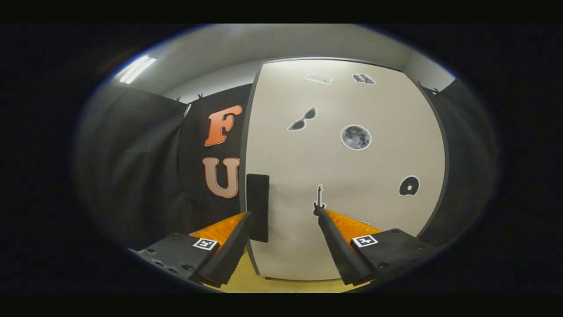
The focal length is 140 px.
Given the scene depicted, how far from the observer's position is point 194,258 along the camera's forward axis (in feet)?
0.16

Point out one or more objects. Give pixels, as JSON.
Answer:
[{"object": "black rectangular handle", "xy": [258, 207]}]

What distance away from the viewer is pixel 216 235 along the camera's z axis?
87 mm

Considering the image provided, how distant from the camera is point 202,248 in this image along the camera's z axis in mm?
61
